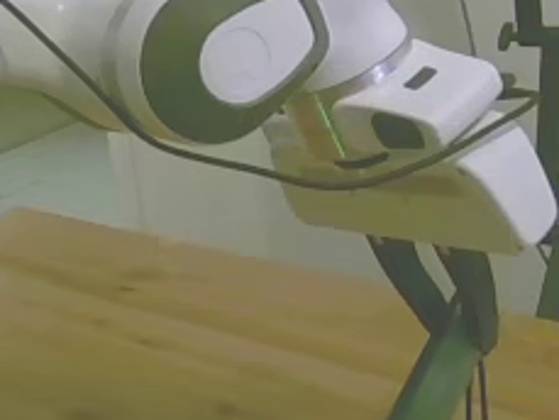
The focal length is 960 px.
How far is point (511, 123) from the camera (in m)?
0.526
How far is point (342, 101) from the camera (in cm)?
54.3
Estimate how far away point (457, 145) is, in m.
0.516
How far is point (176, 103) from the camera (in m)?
0.485
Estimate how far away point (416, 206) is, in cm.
57.4
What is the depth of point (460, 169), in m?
0.515
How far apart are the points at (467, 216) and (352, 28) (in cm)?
12.6
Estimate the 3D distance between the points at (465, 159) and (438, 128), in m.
0.024
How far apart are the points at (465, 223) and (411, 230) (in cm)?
4.8
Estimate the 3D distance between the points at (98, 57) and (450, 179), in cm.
21.0
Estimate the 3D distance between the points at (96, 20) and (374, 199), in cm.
21.0
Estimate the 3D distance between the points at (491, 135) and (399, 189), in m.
0.077
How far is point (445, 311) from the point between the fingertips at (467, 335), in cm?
2.2
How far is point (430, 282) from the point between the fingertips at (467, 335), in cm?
4.2
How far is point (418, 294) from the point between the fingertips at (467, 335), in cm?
4.3
